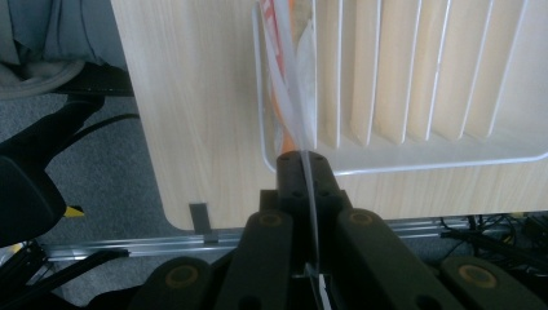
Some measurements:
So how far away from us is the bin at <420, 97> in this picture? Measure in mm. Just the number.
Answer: 270
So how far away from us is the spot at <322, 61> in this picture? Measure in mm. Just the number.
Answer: 268
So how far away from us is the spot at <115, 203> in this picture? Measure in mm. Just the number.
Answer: 1075
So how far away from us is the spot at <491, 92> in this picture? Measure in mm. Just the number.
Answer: 245
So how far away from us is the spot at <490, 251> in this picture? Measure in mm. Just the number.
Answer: 1038
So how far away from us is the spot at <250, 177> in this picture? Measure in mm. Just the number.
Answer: 326
